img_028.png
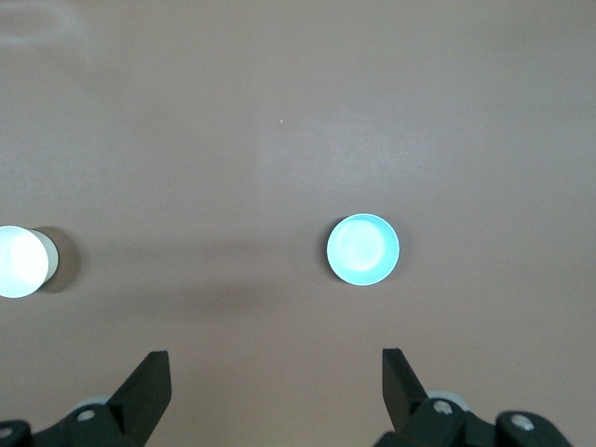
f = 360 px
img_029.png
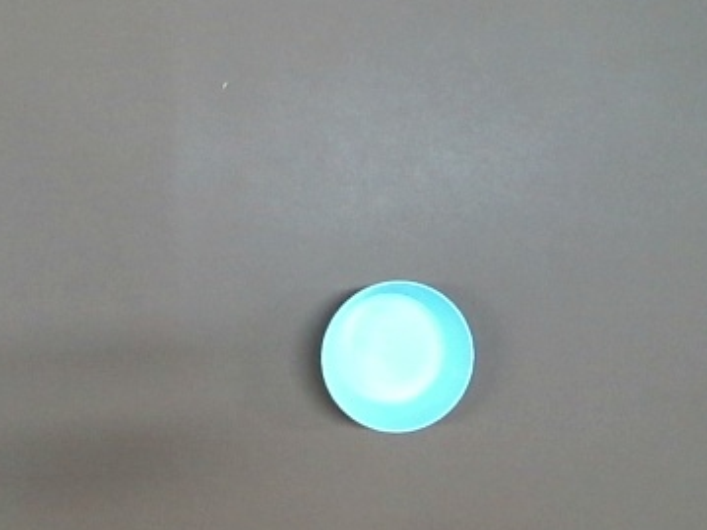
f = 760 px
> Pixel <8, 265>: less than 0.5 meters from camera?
No.
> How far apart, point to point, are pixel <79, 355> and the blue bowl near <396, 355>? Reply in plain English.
The estimated distance from the blue bowl near <396, 355> to pixel <79, 355> is 0.266 meters.
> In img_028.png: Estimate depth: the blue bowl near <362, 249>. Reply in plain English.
Relative to the camera, the blue bowl near <362, 249> sits at a depth of 0.636 meters.
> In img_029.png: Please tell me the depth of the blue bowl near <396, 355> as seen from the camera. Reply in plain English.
Looking through the camera, the blue bowl near <396, 355> is about 0.642 meters away.
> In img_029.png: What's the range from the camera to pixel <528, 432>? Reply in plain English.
The camera is separated from pixel <528, 432> by 0.664 meters.
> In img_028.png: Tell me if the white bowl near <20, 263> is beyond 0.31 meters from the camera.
Yes.
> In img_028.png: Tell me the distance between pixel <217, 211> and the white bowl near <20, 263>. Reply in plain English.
The distance separating pixel <217, 211> and the white bowl near <20, 263> is roughly 0.340 meters.
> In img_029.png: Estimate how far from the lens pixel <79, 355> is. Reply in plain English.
The camera sees pixel <79, 355> at a depth of 0.616 meters.
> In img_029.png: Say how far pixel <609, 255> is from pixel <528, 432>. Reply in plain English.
Pixel <528, 432> lies at a distance from pixel <609, 255> of about 0.164 meters.
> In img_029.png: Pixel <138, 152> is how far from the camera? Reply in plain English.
The distance from the camera to pixel <138, 152> comes out to 0.614 meters.
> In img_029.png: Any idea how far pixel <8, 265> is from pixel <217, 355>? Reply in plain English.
As the crow flies, pixel <8, 265> to pixel <217, 355> is 0.190 meters.
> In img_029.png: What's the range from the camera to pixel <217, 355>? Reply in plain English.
The camera sees pixel <217, 355> at a depth of 0.630 meters.
